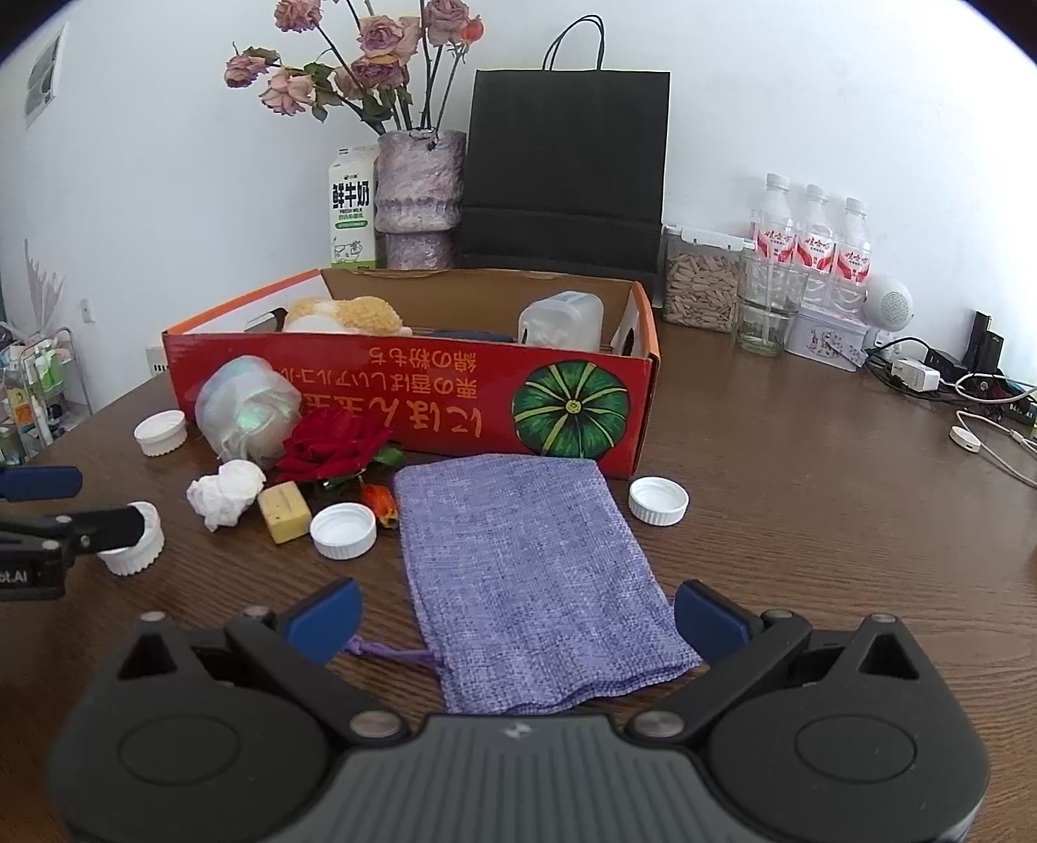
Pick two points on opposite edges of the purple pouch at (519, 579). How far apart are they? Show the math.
Actual span: about 9.5 cm
Endpoints: (413, 608), (640, 547)
Span in pixels = sqrt((640 - 413)^2 + (608 - 547)^2) = 235 px
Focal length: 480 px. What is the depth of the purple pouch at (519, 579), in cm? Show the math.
Distance from the camera = focal length * actual span / span in pixels = 480 * 9.5 / 235 = 19.4 cm
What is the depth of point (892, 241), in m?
0.49
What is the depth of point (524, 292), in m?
0.43
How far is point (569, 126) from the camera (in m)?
0.48
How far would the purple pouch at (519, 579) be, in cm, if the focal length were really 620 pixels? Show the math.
Distance from the camera = focal length * actual span / span in pixels = 620 * 9.5 / 235 = 25.1 cm
